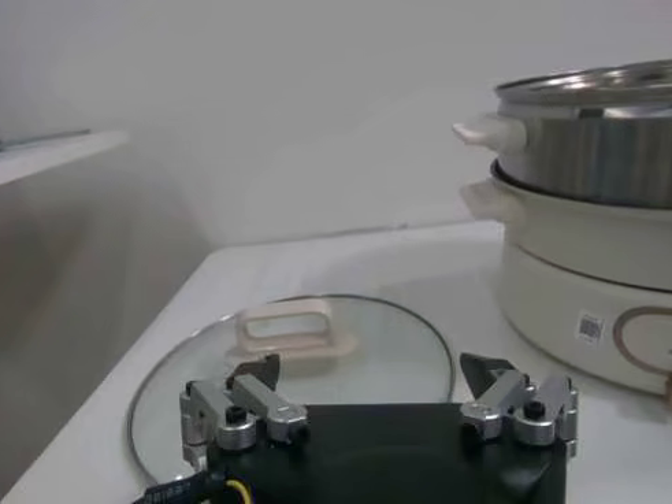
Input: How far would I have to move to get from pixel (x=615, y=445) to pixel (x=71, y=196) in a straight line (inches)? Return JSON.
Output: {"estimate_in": 31.8}
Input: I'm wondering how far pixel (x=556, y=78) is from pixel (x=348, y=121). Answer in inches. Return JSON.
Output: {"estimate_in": 11.8}
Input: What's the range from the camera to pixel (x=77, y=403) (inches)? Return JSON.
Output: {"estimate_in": 35.9}
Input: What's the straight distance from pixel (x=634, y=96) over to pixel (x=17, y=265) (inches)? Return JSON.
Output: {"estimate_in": 36.4}
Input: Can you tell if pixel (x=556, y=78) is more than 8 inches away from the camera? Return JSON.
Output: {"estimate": true}
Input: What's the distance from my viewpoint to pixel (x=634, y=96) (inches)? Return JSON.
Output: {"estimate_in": 10.1}
